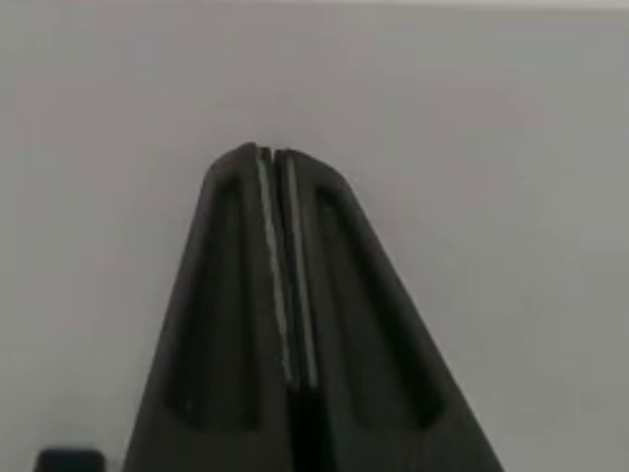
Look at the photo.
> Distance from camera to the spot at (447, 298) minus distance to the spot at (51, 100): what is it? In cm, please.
2.4 cm
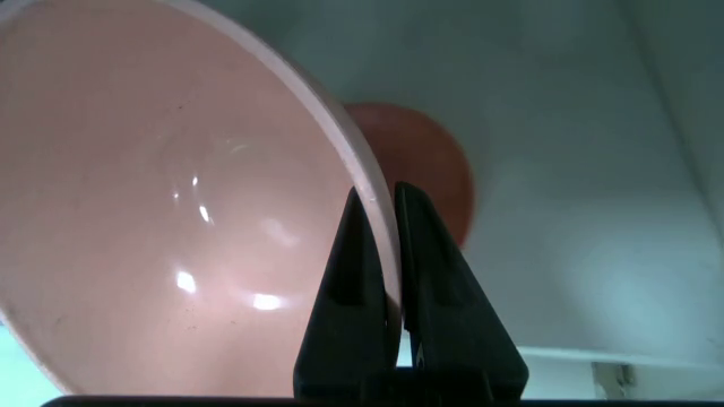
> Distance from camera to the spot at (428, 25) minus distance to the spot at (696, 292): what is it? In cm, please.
18.1 cm
